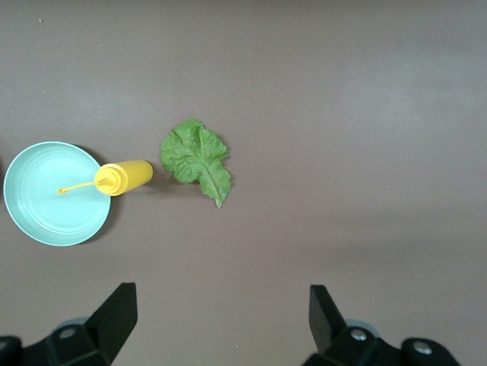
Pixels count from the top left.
Am I, at my fingertips, closer than 0.2 metres to the green lettuce leaf located at (x=193, y=150)? True or false?

False

